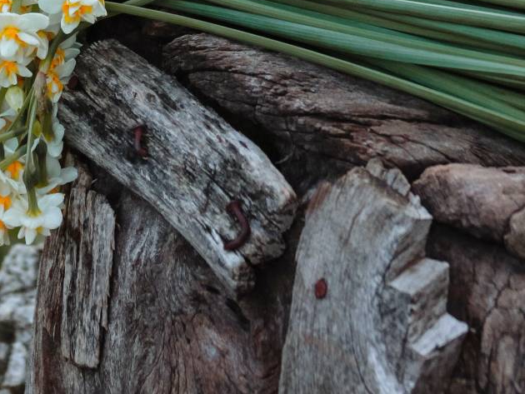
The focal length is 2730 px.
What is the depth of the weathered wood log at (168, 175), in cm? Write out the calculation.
Endpoints: (76, 63), (283, 251)
Real size ≈ 14.7 cm
Size in the image = √((283 - 76)² + (251 - 63)²) = 280 px
Depth = focal length · real size / size in the image = 2730 · 14.7 / 280 = 143.3 cm
